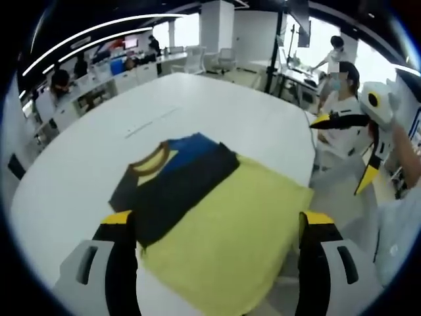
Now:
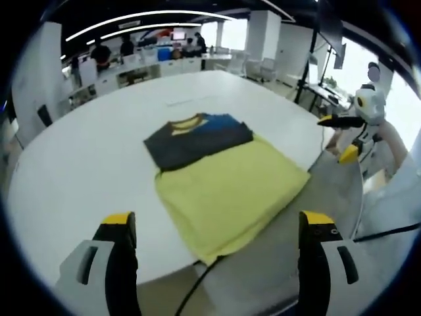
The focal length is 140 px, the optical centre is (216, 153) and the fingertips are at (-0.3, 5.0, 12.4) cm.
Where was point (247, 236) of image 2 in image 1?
[264, 286]
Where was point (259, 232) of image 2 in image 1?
[275, 278]
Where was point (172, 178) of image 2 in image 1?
[159, 253]
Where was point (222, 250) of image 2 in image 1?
[244, 308]
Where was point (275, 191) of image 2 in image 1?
[282, 226]
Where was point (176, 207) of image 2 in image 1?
[179, 285]
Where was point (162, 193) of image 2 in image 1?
[157, 273]
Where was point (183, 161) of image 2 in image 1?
[165, 225]
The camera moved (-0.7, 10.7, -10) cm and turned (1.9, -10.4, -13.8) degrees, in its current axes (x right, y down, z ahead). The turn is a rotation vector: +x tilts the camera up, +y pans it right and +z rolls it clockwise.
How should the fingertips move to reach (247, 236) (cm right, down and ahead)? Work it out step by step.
Same point in image 1: (264, 286)
Lens distortion: too large to triangulate
Depth ≈ 23.3 cm
Right of the camera ≈ 6.0 cm
Down from the camera ≈ 15.9 cm
Offset = (right, down, depth) - fingertips = (6.0, 15.9, 23.3) - (-0.3, 5.0, 12.4) = (6.3, 10.9, 10.9) cm
Between the fingers? no
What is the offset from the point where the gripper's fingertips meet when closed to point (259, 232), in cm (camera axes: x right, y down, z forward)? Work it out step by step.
Same point in image 1: (275, 278)
Lens distortion: too large to triangulate
Depth ≈ 23.9 cm
Right of the camera ≈ 8.7 cm
Down from the camera ≈ 15.8 cm
Offset = (right, down, depth) - fingertips = (8.7, 15.8, 23.9) - (-0.3, 5.0, 12.4) = (9.0, 10.8, 11.5) cm
Between the fingers? no
